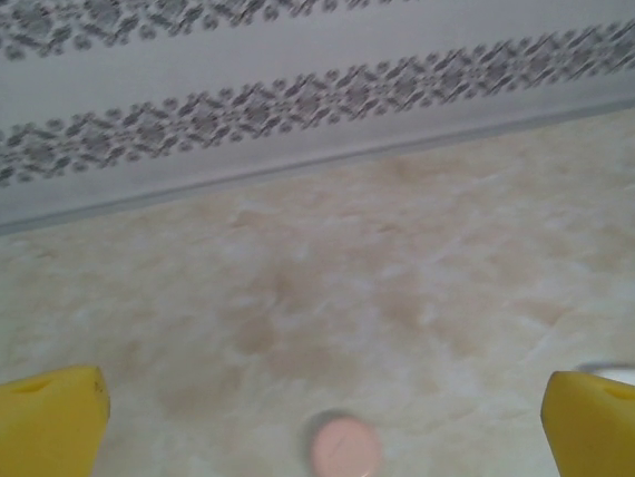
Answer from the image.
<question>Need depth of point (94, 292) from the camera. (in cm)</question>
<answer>43.1 cm</answer>
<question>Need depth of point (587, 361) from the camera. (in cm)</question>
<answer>35.5 cm</answer>
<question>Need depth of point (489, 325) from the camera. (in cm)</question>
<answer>38.2 cm</answer>
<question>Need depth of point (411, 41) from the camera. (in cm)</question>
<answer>48.1 cm</answer>
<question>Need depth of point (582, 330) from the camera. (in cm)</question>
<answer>37.4 cm</answer>
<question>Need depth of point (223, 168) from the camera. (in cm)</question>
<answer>54.2 cm</answer>
